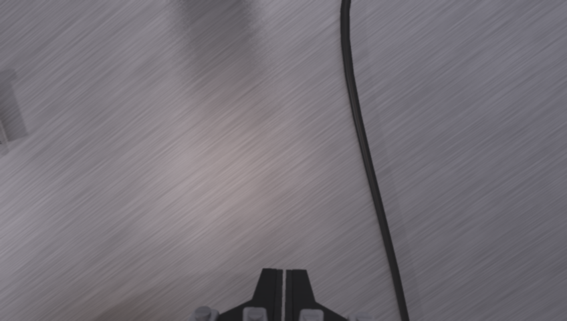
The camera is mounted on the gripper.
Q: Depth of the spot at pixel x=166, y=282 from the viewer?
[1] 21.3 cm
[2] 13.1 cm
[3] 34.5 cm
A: 1
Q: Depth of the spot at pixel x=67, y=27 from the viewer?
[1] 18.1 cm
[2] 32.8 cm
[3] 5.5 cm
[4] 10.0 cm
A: 1
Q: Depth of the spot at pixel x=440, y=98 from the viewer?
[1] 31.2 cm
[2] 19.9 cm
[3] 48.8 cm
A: 2
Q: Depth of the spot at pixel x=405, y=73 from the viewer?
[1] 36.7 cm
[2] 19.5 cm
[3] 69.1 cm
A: 2
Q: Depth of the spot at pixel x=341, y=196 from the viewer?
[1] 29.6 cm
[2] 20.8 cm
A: 2
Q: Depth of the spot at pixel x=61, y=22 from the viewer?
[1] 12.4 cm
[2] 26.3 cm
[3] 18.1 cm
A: 3
